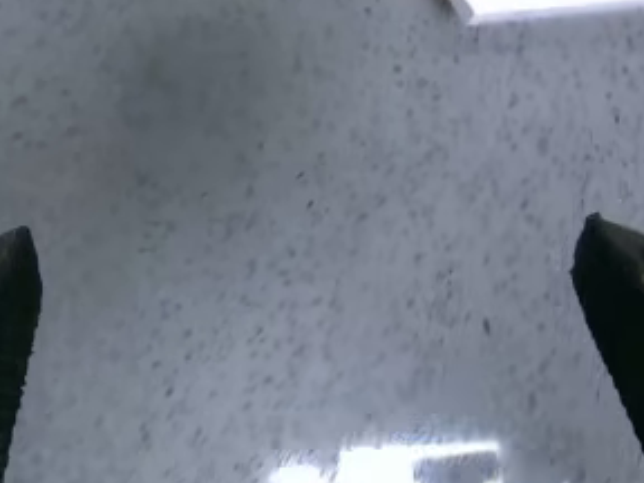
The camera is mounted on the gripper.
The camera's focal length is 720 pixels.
If I'm looking through this camera, how far away is the point at column 457, row 14, in cm? A rough figure will do. Use a full sentence. -> In this image, the depth of the point at column 457, row 14 is roughly 33 centimetres.
Say the depth of the point at column 636, row 36. Measure in cm. A rough figure will do. Use a full sentence. -> In this image, the depth of the point at column 636, row 36 is roughly 36 centimetres.
Depth estimate for the point at column 86, row 381, please. Measure in cm. A rough figure will do. Use a full sentence. -> The camera's distance to the point at column 86, row 381 comes out to 34 centimetres.
need distance the point at column 175, row 63 to the point at column 636, row 36
Measure in cm. A rough figure will do. Use a full sentence. -> The direct distance between the point at column 175, row 63 and the point at column 636, row 36 works out to 22 centimetres.
For this image, determine the depth of the point at column 175, row 63. Measure in cm. A rough figure will do. Use a full sentence. -> In camera coordinates, the point at column 175, row 63 has a depth of 35 centimetres.
depth of the point at column 385, row 182
Measure in cm. A rough figure will do. Use a full sentence. -> The image puts the point at column 385, row 182 at a depth of 36 centimetres.
In the actual world, the point at column 86, row 381 is how far from the point at column 457, row 14, in cm? A rough figure will do. Use a full sentence. -> Measured point to point, the point at column 86, row 381 and the point at column 457, row 14 are 24 centimetres apart.
what is distance of the point at column 14, row 204 to the camera
Measure in cm. A rough figure will do. Use a full sentence. -> From the look of it, the point at column 14, row 204 is 35 centimetres from the camera.
